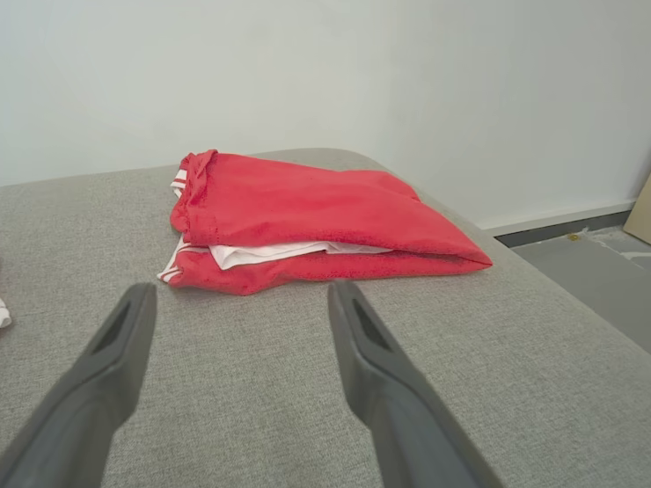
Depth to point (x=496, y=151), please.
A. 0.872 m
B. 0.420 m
A.
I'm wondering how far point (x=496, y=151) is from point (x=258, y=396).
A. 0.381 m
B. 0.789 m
B.
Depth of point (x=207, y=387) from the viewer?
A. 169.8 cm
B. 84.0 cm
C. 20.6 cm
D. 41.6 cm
C.
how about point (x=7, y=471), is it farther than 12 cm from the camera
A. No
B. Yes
A.
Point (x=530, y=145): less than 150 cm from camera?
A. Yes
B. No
A.
